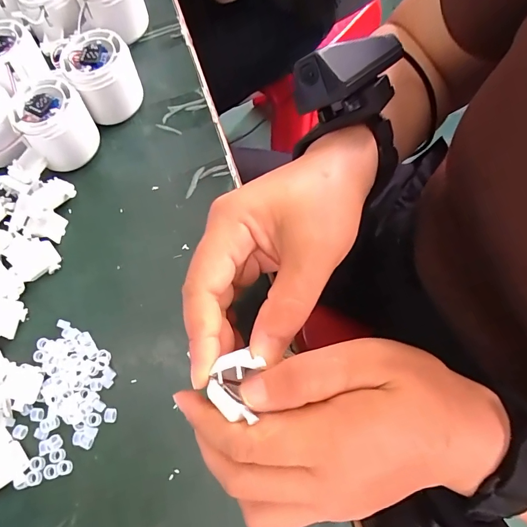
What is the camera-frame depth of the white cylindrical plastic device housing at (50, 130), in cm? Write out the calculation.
Opposite edges: (32, 85), (79, 168)
Real size across the line of sight ~ 8.0 cm
Size in pixels = sqrt((79 - 32)**2 + (168 - 85)**2) = 95 px
Focal length ~ 380 px
Depth = focal length * real size / size in pixels = 380 * 8.0 / 95 = 32.0 cm
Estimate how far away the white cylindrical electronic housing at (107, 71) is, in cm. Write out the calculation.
Opposite edges: (76, 35), (131, 117)
Real size across the line of sight ~ 8.6 cm
Size in pixels = sqrt((131 - 76)**2 + (117 - 35)**2) = 99 px
Depth = focal length * real size / size in pixels = 380 * 8.6 / 99 = 33.0 cm
